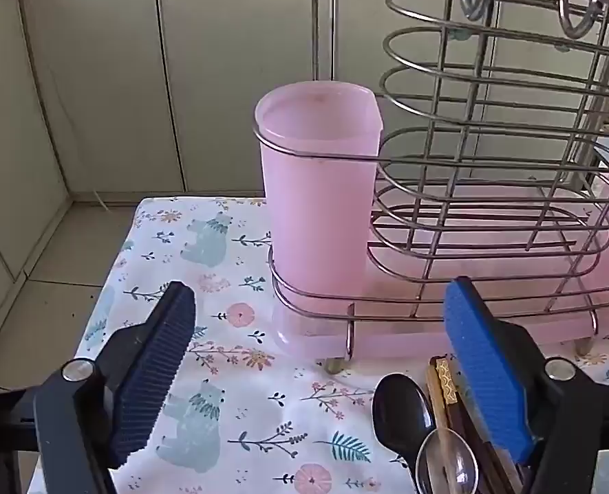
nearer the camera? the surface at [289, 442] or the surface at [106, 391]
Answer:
Between the surface at [289, 442] and the surface at [106, 391], the lens is nearest to the surface at [106, 391].
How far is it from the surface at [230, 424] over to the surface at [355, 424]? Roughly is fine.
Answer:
The surface at [230, 424] and the surface at [355, 424] sit about 75 mm from each other.
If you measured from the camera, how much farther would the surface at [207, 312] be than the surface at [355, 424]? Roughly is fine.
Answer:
The camera's distance to the surface at [207, 312] is greater than its distance to the surface at [355, 424] by 65 mm.
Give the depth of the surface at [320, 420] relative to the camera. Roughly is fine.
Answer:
The depth at the surface at [320, 420] is 245 mm.
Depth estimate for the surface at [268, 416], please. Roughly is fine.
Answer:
Looking through the camera, the surface at [268, 416] is about 250 mm away.
